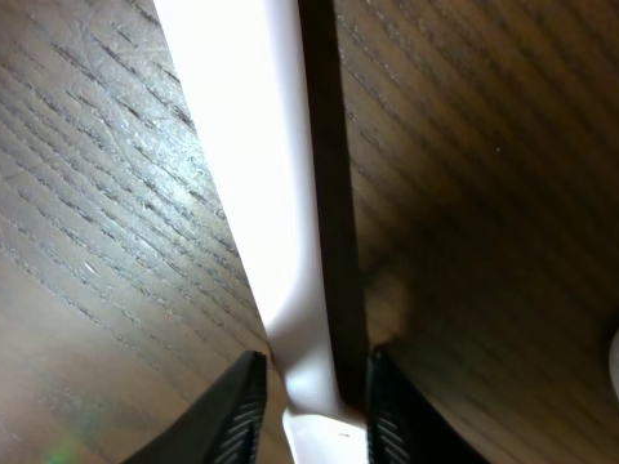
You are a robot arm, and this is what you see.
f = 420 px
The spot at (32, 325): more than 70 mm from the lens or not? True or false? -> True
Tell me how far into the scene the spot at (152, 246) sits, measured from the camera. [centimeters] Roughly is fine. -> 9 cm
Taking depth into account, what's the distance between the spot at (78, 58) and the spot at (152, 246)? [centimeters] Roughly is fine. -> 4 cm
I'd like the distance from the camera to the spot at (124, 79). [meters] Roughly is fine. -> 0.08 m
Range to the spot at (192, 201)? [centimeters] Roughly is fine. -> 9 cm
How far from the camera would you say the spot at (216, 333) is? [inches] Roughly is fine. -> 4 in
